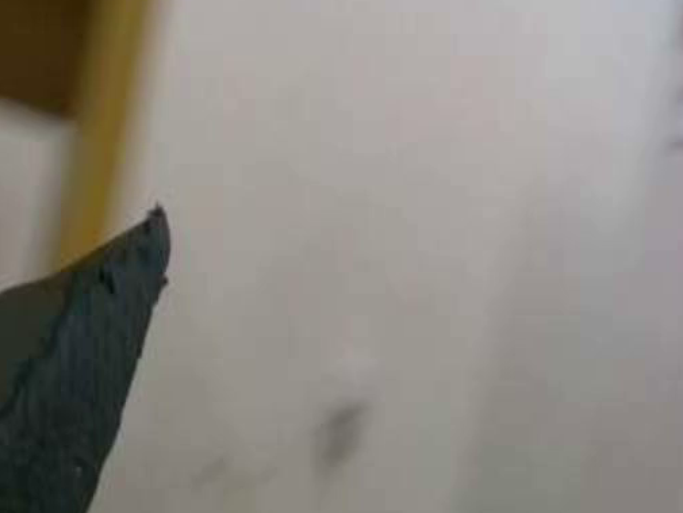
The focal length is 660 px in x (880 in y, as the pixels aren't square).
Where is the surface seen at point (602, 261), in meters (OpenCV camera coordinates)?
(0.558, 0.009, 1.365)

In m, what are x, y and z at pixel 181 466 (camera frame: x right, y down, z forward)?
(-0.256, 0.255, 1.089)

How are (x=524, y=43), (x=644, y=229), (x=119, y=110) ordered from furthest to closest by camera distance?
1. (x=524, y=43)
2. (x=644, y=229)
3. (x=119, y=110)

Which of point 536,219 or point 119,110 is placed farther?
point 536,219

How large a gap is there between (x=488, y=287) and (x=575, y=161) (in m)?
0.273

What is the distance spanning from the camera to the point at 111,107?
1.079ft

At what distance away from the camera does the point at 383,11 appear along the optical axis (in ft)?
3.600

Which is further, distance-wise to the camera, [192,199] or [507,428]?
[507,428]

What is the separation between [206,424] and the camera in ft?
3.586

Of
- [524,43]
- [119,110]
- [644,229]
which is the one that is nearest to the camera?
[119,110]

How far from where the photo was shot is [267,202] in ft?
3.513

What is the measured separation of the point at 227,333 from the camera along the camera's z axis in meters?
1.081

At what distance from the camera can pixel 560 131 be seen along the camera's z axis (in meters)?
1.280

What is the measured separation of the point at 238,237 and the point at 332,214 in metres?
0.160

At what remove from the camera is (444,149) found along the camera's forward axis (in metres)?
1.177

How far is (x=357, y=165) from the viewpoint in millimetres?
1119

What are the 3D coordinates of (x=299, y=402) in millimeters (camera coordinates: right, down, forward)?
(-70, 188, 1145)

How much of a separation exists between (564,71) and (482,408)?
20.73 inches

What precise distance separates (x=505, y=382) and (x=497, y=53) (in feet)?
1.589

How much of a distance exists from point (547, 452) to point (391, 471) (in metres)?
0.370

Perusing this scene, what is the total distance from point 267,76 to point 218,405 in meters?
0.407

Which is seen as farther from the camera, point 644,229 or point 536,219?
point 536,219

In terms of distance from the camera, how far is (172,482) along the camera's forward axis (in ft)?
3.571
